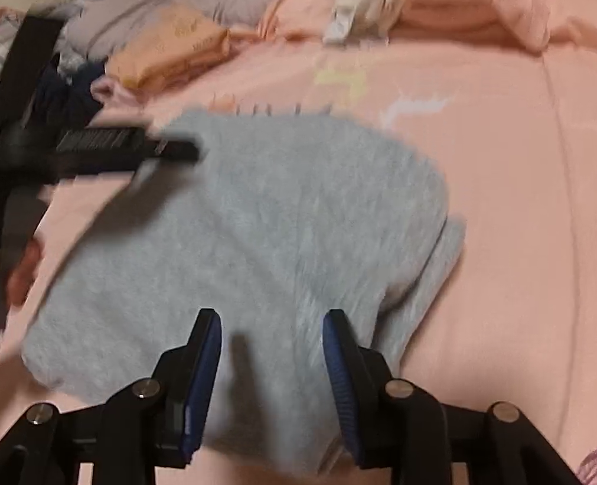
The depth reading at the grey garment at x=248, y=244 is 16.6cm.
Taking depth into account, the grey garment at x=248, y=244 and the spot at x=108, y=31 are 81.8cm apart.
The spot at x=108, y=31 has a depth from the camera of 66.3cm.
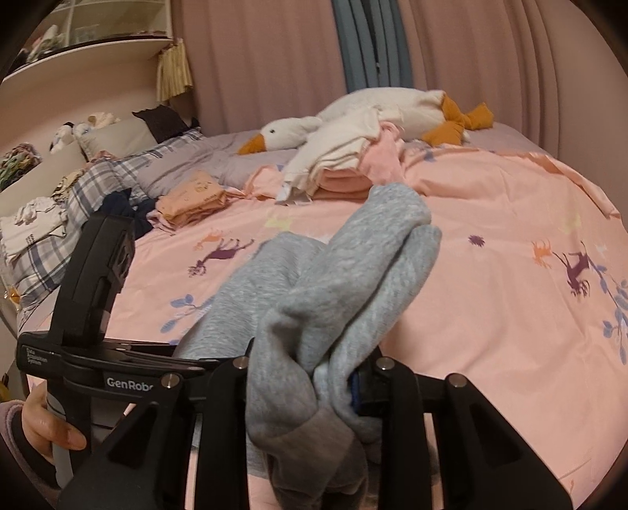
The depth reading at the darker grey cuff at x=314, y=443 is 6.4cm.
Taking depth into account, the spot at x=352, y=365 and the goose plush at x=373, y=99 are 81.3cm apart.
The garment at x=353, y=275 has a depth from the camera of 8.4cm.
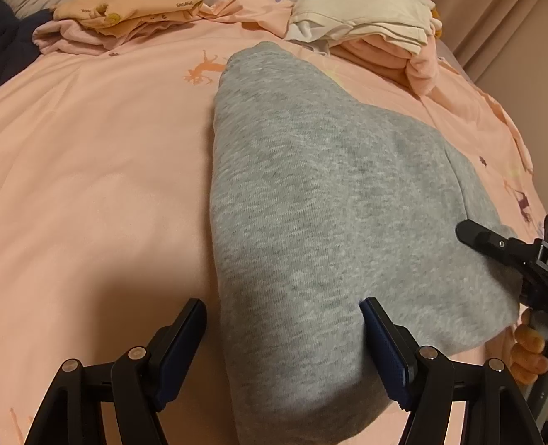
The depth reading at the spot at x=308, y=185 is 11.3cm.
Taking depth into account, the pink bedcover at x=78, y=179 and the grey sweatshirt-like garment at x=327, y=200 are 15.7cm apart.
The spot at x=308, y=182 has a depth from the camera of 11.3cm.
